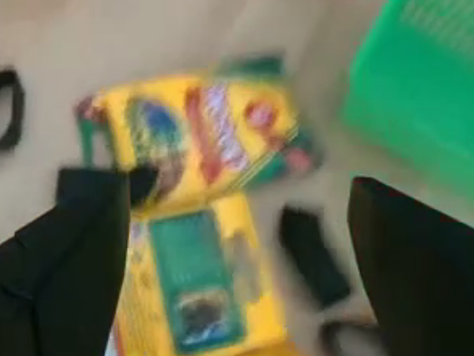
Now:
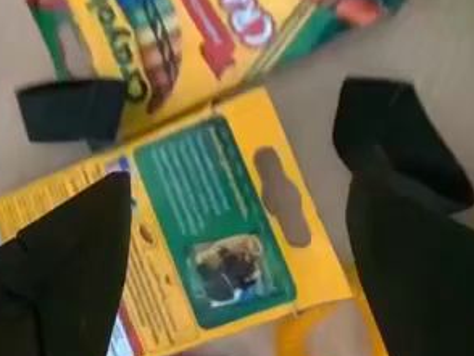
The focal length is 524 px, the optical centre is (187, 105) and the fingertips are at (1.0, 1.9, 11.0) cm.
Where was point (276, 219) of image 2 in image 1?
[240, 282]
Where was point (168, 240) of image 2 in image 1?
[162, 287]
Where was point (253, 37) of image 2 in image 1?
[234, 165]
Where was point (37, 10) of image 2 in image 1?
[81, 119]
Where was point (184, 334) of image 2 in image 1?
out of view
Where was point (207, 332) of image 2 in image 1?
out of view
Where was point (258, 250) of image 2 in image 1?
[226, 302]
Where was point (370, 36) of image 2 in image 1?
[301, 179]
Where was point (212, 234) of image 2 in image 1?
[194, 286]
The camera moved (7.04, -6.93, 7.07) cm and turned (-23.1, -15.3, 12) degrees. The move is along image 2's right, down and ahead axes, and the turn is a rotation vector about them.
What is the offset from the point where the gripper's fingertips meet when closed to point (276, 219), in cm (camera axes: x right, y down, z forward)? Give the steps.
In image 1: (240, 282)
Lens distortion: small
Without the rotation = (240, 282) rotated by (23.1, 15.3, -12) degrees = (399, 39)
Shift in y = 39 − 219 = -180 px
Pixels from centre = 39 − 105 = -66 px
Depth = (focal length × move down − pixels from centre × move ahead) ÷ shift = (524 × (-6.93) − (-66) × 7.07) ÷ (-180) = (-3631.32 − (-466.62)) ÷ (-180) = -3164.7 ÷ (-180) = 17.6 cm
Right of the camera = (x − centre x) × depth ÷ focal length = (276 − 187) × 17.6 ÷ 524 = 3.0 cm
Down from the camera = (y − centre y) × depth ÷ focal length = (219 − 105) × 17.6 ÷ 524 = 3.8 cm
From the fingertips = (right, down, depth) − fingertips = (3.0, 3.8, 17.6) − (1.0, 1.9, 11.0) = (2.0, 1.9, 6.6) cm
If I closed now, would that point be between the fingertips? no
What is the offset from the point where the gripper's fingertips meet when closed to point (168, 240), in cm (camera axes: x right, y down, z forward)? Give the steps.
In image 1: (162, 287)
Lens distortion: small
Without the rotation = (162, 287) rotated by (23.1, 15.3, -12) degrees = (318, 58)
Shift in y = 58 − 240 = -182 px
Pixels from centre = 58 − 105 = -47 px
Depth = (focal length × move down − pixels from centre × move ahead) ÷ shift = (524 × (-6.93) − (-47) × 7.07) ÷ (-182) = (-3631.32 − (-332.29)) ÷ (-182) = -3299.03 ÷ (-182) = 18.1 cm
Right of the camera = (x − centre x) × depth ÷ focal length = (168 − 187) × 18.1 ÷ 524 = -0.7 cm
Down from the camera = (y − centre y) × depth ÷ focal length = (240 − 105) × 18.1 ÷ 524 = 4.7 cm
From the fingertips = (right, down, depth) − fingertips = (-0.7, 4.7, 18.1) − (1.0, 1.9, 11.0) = (-1.7, 2.8, 7.1) cm
If I closed now, would that point be between the fingertips? no
